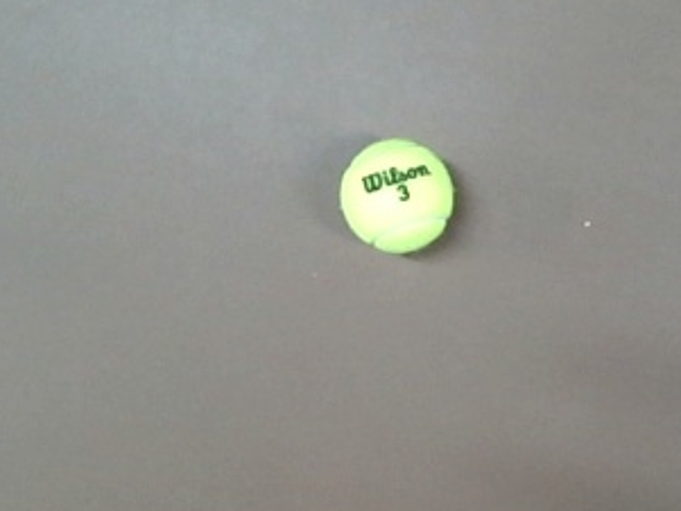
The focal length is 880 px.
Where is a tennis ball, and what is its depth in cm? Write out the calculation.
Position in the image: (399, 195)
Edge pixels: (346, 170), (447, 220)
Size in pixels = √((447 − 346)² + (220 − 170)²) = 113 px
Actual size ≈ 6.7 cm
Depth = focal length × actual size / size in pixels = 880 × 6.7 / 113 = 52.2 cm
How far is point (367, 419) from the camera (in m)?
0.60
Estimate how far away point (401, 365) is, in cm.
59.7
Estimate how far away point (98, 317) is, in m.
0.60
